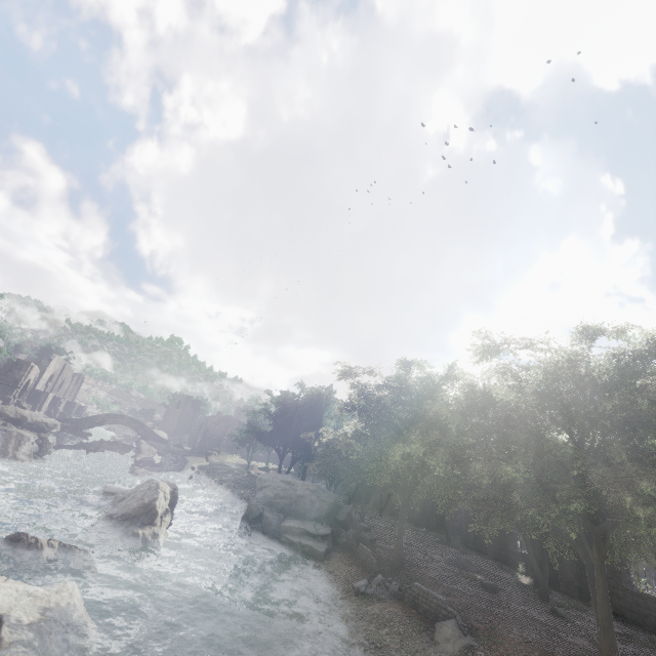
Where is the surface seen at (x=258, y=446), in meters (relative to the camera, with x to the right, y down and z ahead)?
(-9.93, 16.99, 47.06)

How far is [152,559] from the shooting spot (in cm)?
1675

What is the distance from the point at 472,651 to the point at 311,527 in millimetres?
12479

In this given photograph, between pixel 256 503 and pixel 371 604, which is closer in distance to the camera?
pixel 371 604

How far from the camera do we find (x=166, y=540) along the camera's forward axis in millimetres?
20734

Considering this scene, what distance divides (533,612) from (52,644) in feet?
63.4

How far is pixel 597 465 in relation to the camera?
38.8 feet

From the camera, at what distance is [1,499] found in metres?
20.4

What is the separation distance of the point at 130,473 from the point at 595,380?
42888 mm

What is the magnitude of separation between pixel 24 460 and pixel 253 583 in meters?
29.3

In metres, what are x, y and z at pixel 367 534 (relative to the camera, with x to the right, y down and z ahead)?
(2.70, 14.15, 22.47)

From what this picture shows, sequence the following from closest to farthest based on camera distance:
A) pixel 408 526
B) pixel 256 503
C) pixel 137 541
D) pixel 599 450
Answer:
pixel 599 450 < pixel 137 541 < pixel 256 503 < pixel 408 526

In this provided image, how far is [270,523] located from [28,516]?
13.8m

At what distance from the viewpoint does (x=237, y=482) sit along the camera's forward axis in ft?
123

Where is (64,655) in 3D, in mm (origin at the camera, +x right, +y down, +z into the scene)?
(-6940, 8612, 8625)

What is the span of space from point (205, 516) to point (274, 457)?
155 ft

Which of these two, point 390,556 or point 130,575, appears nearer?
point 130,575

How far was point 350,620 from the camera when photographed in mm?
13406

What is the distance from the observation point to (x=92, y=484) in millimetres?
29406

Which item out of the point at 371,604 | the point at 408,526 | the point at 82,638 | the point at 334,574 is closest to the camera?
the point at 82,638

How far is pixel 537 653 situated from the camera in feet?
37.8

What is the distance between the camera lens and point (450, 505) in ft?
94.9

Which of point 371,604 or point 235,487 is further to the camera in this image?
point 235,487
